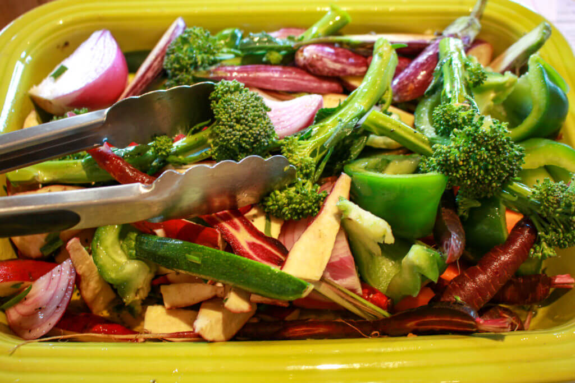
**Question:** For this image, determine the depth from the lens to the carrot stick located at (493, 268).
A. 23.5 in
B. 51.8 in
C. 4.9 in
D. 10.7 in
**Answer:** D

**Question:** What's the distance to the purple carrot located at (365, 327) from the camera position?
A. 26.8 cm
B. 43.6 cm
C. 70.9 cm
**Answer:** A

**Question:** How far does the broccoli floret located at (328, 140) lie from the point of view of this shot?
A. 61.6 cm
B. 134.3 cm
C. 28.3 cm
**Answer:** C

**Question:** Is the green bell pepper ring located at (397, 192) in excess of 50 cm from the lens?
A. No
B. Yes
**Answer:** A

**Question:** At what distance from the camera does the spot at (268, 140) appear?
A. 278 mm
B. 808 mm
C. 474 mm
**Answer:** A

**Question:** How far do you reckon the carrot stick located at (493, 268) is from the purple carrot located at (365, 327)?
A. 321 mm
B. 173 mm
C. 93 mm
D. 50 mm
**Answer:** C

